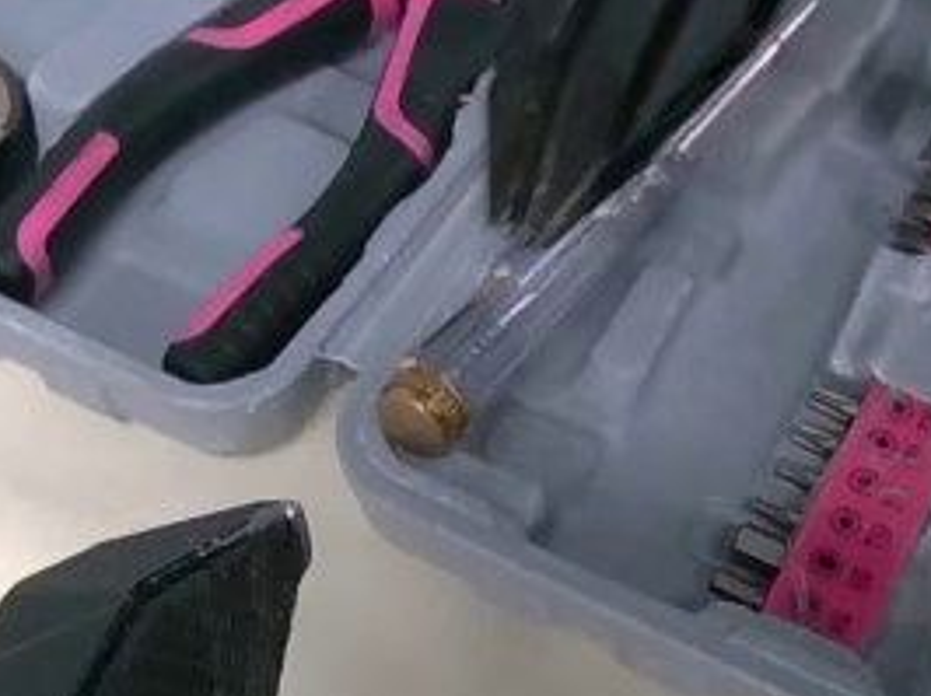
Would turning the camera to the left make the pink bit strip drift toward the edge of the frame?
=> yes
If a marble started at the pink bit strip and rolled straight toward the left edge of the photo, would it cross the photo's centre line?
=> yes
